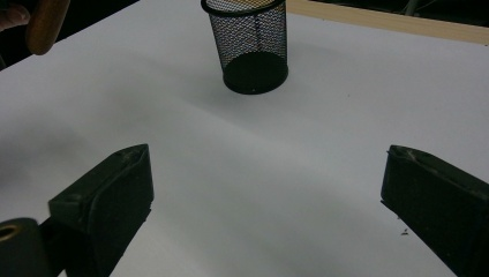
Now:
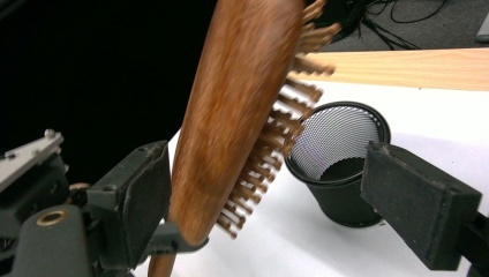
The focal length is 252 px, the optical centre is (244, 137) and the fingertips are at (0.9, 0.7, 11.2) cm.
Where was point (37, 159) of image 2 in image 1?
out of view
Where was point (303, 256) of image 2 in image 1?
[197, 111]
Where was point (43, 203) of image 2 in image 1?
out of view
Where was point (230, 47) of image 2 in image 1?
out of view
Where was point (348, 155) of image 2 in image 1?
[256, 49]
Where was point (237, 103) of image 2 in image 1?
out of view
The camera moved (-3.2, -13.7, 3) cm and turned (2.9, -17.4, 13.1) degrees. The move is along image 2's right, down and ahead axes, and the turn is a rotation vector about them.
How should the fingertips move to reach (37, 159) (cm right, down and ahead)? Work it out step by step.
Same point in image 1: out of view, so can't triangulate
Estimated depth ≈ 16.2 cm
Right of the camera ≈ -13.5 cm
Down from the camera ≈ 1.4 cm
From the fingertips = (right, down, depth) - fingertips = (-13.5, 1.4, 16.2) - (0.9, 0.7, 11.2) = (-14.4, 0.7, 5.0) cm
If I closed now, would that point be between the fingertips? no
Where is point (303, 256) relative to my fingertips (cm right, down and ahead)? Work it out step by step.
Same point in image 1: (197, 111)
Lens distortion: small
Corrected for the turn = (197, 111) rotated by (-2.9, 17.4, -13.1) degrees = (270, 127)
Disparity in y = 127 - 256 = -129 px
Pixels from centre = 127 - 137 = -10 px
Depth = (focal length * move down - pixels from centre * move ahead) / disparity = (252 * (-13.7) - (-10) * 3) / (-129) = (-3452.4 - (-30)) / (-129) = -3422.4 / (-129) = 26.5 cm
Right of the camera ≈ 6.4 cm
Down from the camera ≈ 12.6 cm
From the fingertips = (right, down, depth) - fingertips = (6.4, 12.6, 26.5) - (0.9, 0.7, 11.2) = (5.5, 11.9, 15.3) cm
If I closed now, would that point be between the fingertips? no
